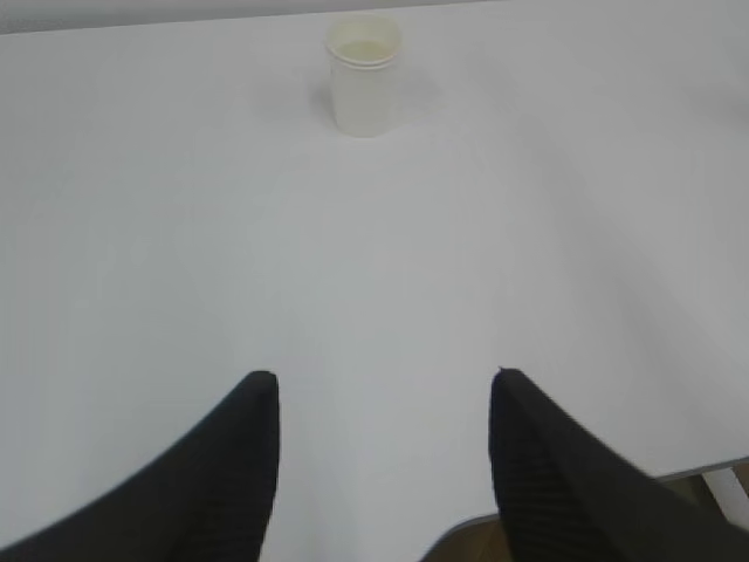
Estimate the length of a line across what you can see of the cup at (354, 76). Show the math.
Actual size ≈ 5.3 cm
Endpoints: (331, 76), (393, 76)
Apparent size = 393 − 331 = 62 px
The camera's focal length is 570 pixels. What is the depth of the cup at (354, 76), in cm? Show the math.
Depth = focal length × actual size / apparent size = 570 × 5.3 / 62 = 48.7 cm
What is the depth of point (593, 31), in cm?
65.7
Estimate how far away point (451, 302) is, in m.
0.428
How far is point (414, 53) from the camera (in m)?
0.618
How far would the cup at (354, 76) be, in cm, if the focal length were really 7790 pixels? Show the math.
Depth = focal length × actual size / apparent size = 7790 × 5.3 / 62 = 665.9 cm
